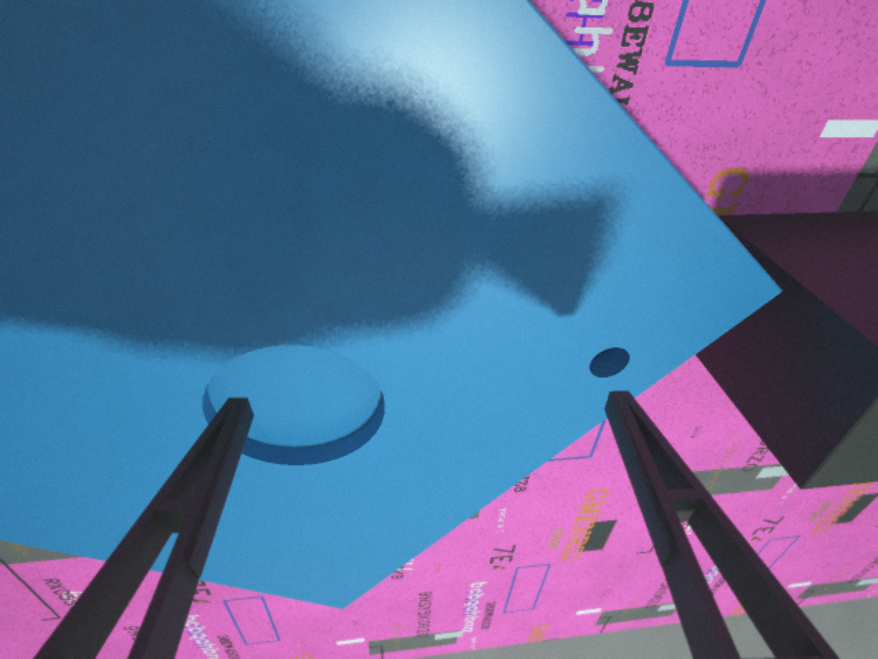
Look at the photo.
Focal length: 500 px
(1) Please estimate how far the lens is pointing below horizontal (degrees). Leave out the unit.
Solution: 50
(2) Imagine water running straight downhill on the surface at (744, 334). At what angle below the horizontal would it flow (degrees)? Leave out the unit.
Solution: 90
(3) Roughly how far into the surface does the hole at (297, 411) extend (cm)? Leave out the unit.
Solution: 0.7
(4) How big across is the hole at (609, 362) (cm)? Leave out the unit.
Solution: 1.2
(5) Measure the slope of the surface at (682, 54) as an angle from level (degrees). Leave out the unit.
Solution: 0
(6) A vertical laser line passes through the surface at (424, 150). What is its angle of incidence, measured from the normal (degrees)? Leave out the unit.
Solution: 0
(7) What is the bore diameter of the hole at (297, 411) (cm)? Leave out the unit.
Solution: 5.1
